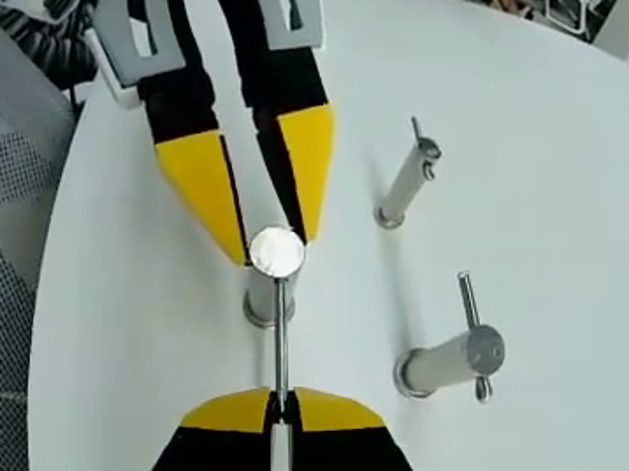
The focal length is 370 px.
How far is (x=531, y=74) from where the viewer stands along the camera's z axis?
1.148 ft

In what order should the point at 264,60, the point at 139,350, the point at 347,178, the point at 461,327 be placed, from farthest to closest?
1. the point at 347,178
2. the point at 461,327
3. the point at 139,350
4. the point at 264,60

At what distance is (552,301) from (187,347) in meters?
0.227

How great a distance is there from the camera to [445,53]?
0.328 metres

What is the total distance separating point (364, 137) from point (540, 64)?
0.318 metres

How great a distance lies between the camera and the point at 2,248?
0.169 m

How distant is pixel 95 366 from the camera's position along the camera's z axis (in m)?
0.152

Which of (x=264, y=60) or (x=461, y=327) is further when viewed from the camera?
(x=461, y=327)

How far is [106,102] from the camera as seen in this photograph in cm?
23.4

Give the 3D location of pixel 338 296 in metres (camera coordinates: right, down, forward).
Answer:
(0.013, 0.031, 0.192)

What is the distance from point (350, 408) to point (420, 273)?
12.3 cm

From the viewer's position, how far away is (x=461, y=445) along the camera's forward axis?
0.533 ft

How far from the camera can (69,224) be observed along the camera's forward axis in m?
0.185

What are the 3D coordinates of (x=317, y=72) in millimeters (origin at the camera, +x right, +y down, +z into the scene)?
(2, -57, 122)

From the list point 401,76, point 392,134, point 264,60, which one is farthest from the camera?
point 401,76

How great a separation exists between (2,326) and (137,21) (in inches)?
7.45

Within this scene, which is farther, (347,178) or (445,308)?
(347,178)

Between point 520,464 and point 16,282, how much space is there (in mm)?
322

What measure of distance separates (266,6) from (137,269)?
0.143 meters

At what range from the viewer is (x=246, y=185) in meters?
0.216

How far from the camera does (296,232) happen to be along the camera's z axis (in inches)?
5.29

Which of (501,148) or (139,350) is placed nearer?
(139,350)

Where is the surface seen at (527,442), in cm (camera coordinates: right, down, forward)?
(12.8, 11.8, 16.6)
